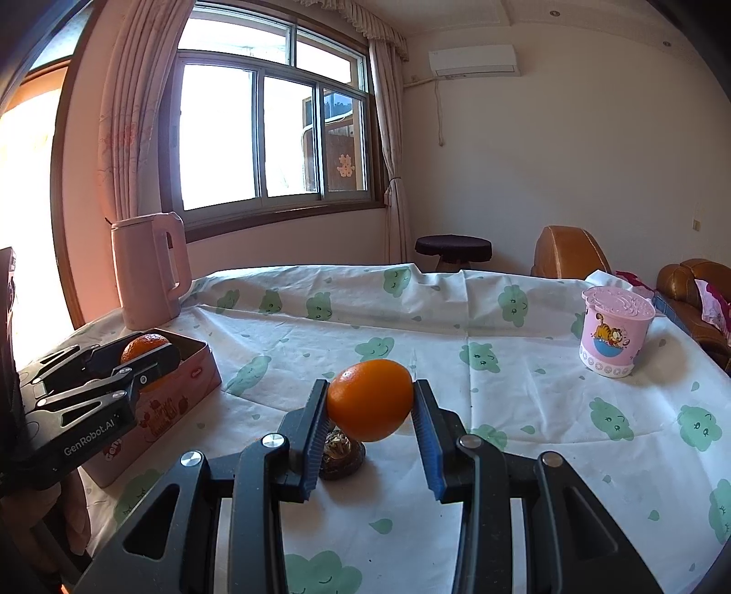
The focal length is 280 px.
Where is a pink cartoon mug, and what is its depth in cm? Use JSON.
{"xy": [602, 337], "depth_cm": 23.0}
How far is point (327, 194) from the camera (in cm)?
186.6
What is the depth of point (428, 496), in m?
0.15
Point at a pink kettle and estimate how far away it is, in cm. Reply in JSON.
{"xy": [150, 294], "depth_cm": 41.4}
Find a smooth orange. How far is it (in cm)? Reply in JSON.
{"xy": [369, 396], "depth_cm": 10.3}
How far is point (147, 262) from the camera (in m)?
0.40
